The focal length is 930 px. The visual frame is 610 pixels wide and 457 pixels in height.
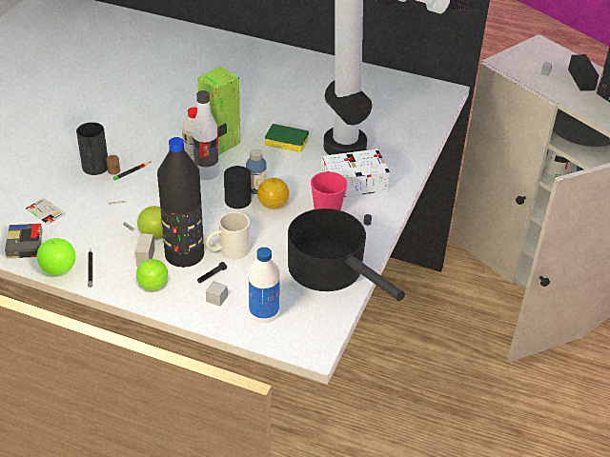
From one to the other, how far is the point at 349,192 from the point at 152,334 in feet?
3.100

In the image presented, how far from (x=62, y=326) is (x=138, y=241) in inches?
23.08

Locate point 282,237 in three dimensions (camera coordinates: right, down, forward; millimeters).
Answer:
(-52, 21, 2151)

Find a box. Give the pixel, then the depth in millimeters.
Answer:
[359, 170], 2248 millimeters

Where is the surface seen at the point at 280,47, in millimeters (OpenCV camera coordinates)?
(-73, -542, 2791)

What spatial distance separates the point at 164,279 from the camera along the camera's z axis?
198.5 cm

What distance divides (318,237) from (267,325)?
0.934 feet

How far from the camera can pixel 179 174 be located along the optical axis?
1909mm

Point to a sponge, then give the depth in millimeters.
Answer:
[286,137], 2400 millimeters

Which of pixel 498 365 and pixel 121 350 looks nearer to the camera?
pixel 121 350

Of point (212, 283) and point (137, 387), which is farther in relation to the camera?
point (212, 283)

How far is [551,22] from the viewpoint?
4.453 meters

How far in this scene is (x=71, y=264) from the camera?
201.5 centimetres

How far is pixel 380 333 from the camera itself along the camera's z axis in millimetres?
2917

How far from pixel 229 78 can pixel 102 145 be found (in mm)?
347

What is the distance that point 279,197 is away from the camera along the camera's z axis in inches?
85.90

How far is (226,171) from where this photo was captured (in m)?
2.198

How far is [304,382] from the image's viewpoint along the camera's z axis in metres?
2.762

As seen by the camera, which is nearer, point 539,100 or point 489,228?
point 539,100
